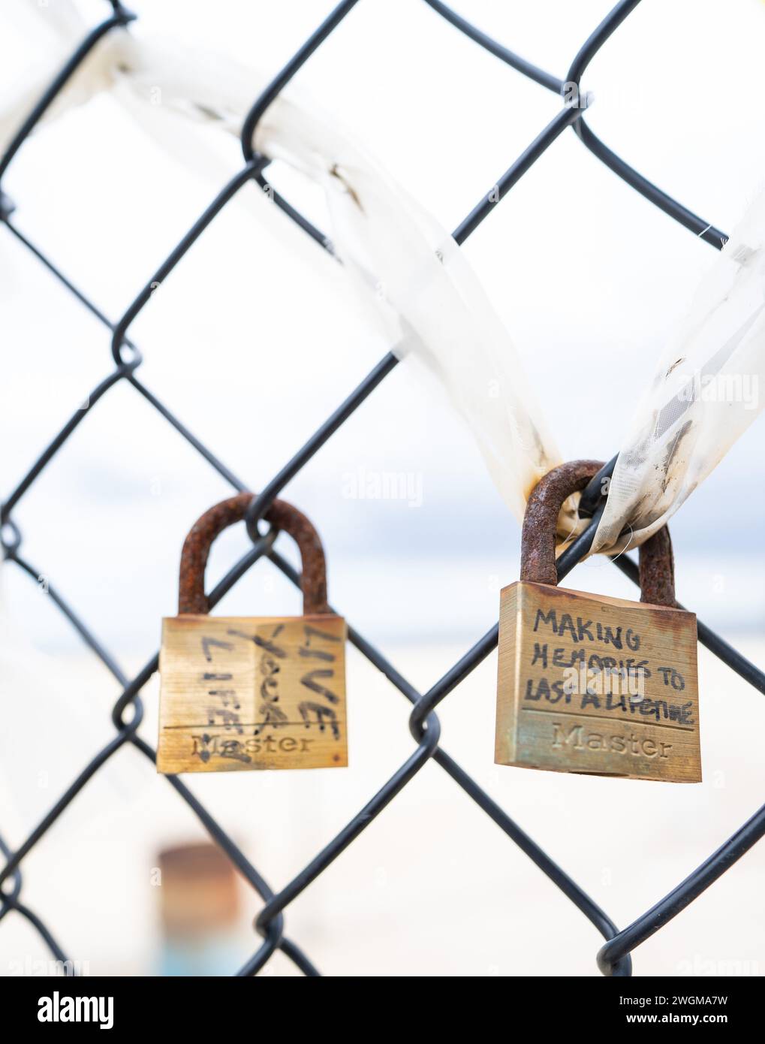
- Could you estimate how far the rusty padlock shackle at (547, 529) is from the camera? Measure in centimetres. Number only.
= 27.1
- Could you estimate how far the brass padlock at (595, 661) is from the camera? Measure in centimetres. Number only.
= 26.1
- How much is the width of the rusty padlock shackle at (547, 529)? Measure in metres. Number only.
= 0.033
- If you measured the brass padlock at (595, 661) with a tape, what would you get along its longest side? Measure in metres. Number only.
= 0.059
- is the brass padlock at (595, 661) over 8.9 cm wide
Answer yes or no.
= No.
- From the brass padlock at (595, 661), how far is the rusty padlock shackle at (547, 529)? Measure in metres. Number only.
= 0.028
